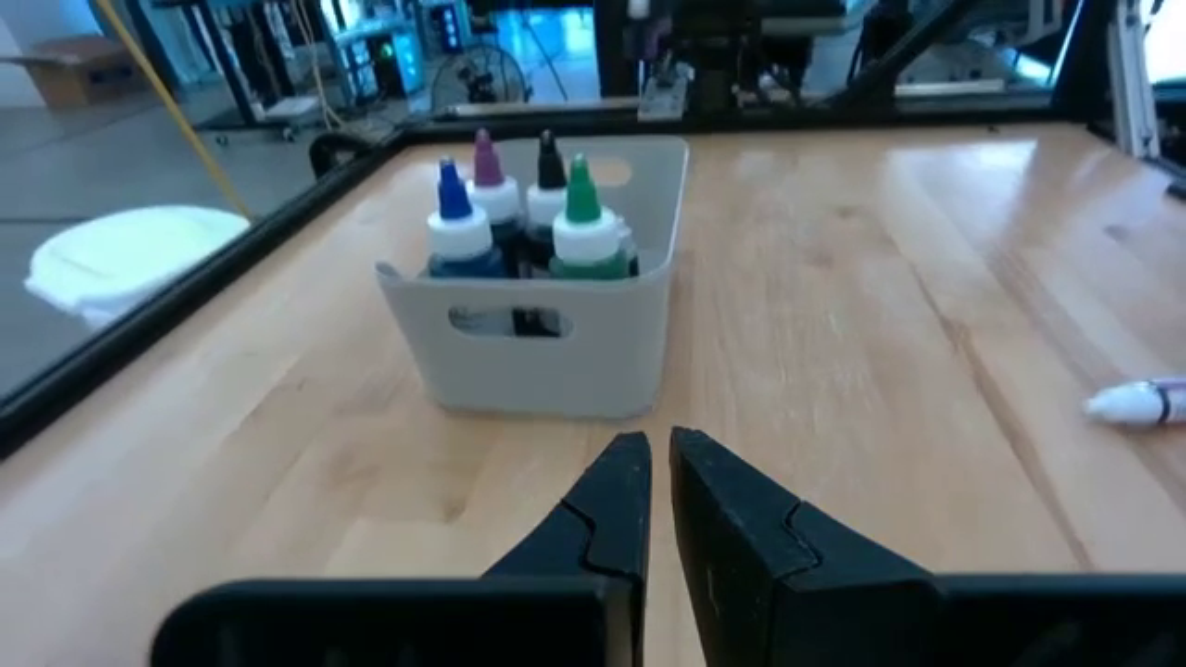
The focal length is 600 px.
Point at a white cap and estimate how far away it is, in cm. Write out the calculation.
Location: (458, 238)
Endpoints: (428, 239), (490, 229)
Apparent span = sqrt((490 - 428)^2 + (239 - 229)^2) = 63 px
True span: about 2.7 cm
Depth = focal length * true span / apparent span = 600 * 2.7 / 63 = 25.7 cm
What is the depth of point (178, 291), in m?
0.419
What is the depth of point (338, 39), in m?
3.708
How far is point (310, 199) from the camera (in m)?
0.562
